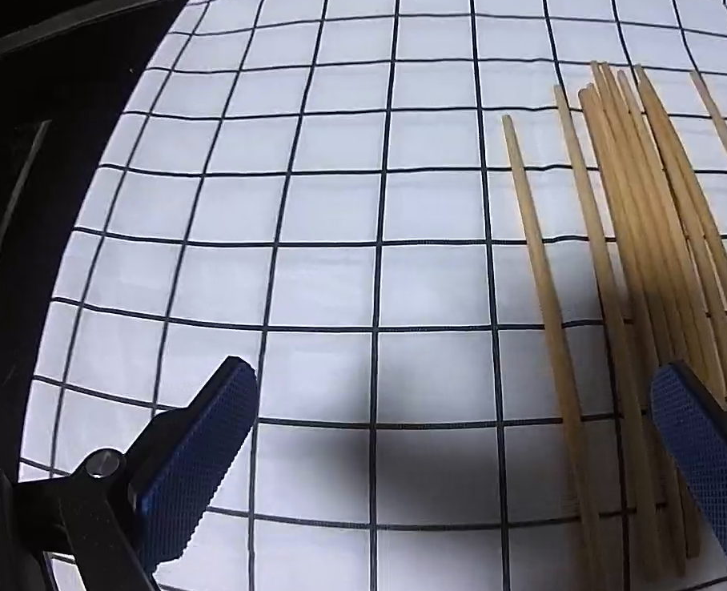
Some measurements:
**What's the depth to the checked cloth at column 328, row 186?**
228 mm

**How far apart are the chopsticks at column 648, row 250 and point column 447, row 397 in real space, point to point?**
108 mm

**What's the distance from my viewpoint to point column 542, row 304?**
188 mm

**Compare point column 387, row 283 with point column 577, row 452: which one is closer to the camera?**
point column 577, row 452

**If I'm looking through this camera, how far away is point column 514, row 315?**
189 mm

